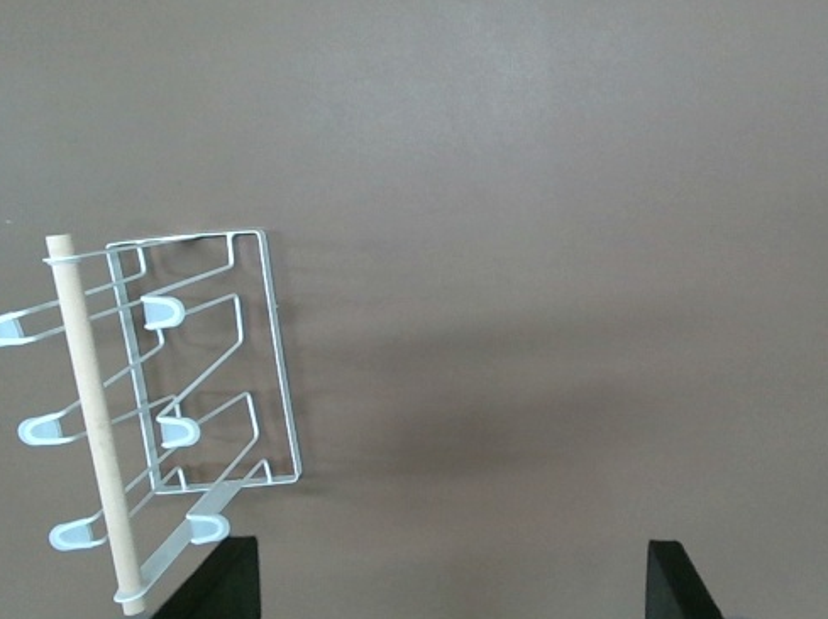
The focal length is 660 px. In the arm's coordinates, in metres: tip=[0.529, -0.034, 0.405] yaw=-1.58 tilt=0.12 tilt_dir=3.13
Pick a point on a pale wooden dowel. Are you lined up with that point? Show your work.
Pale wooden dowel: at (65, 273)
Spot straight below the gripper: (486, 273)
Error right in the image ~ -0.252 m
Error up in the image ~ 0.034 m
Image right, in the arm's axes = (cos(yaw), sin(yaw)) = (cos(-1.58), sin(-1.58)) = (-0.009, -1.000)
Image up, in the arm's axes = (-sin(yaw), cos(yaw)) = (1.000, -0.009)
Move = error right * image right + error up * image up = -0.252 * (-0.009, -1.000) + 0.034 * (1.000, -0.009) = (0.036, 0.252) m
Target = tip + move = (0.529, -0.034) + (0.036, 0.252) = (0.565, 0.218) m
Distance to move = sqrt(0.036**2 + 0.252**2) = 0.255 m
Lined up (within 0.02 m)? 0.255 >= 0.02, so no
